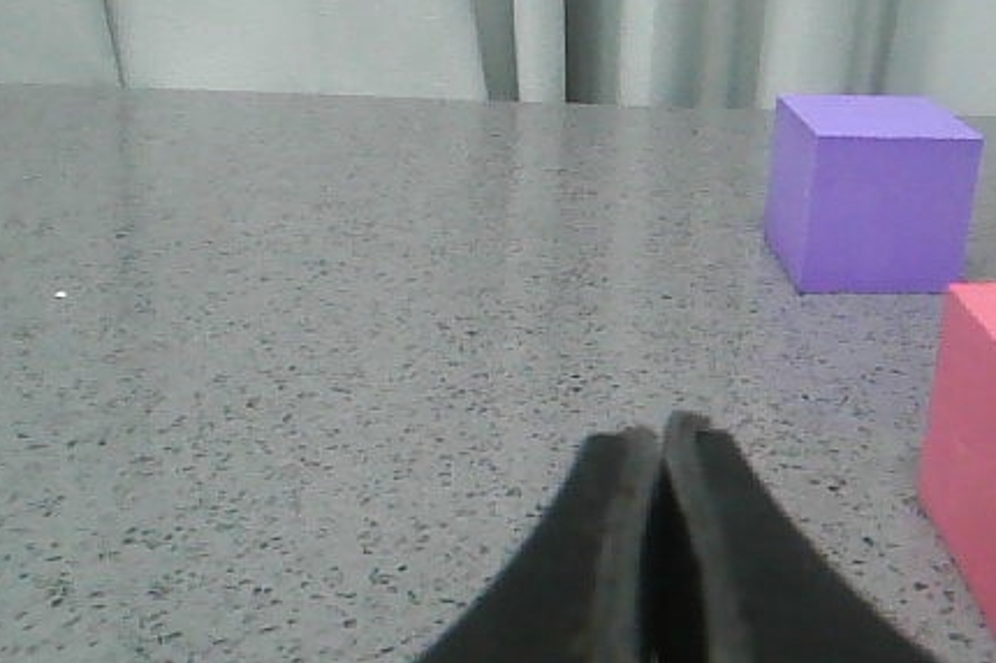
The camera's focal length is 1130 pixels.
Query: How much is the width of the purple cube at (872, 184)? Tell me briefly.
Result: The purple cube at (872, 184) measures 7.8 cm across.
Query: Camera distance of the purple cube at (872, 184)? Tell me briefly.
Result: The purple cube at (872, 184) appears at a camera distance of 39.9 cm.
